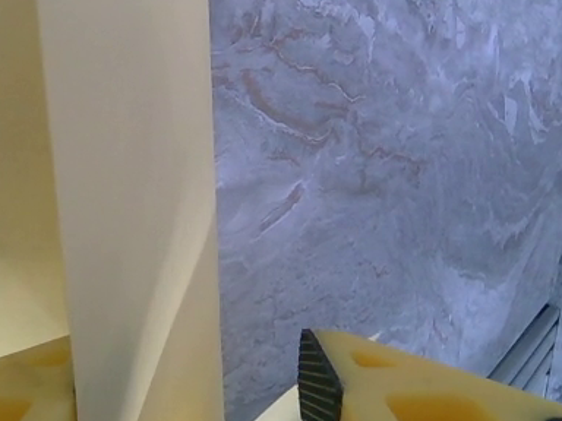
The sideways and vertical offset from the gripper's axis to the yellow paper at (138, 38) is two centimetres left and four centimetres up.
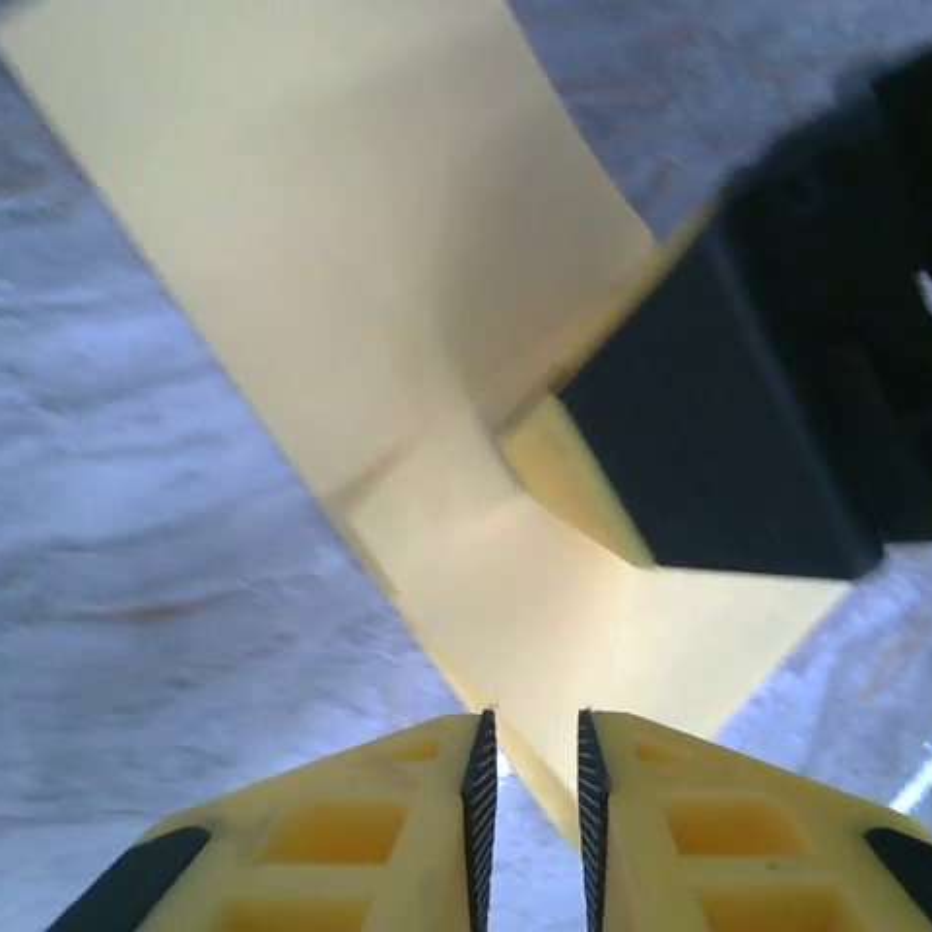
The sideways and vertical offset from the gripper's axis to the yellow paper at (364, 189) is four centimetres left and six centimetres up.
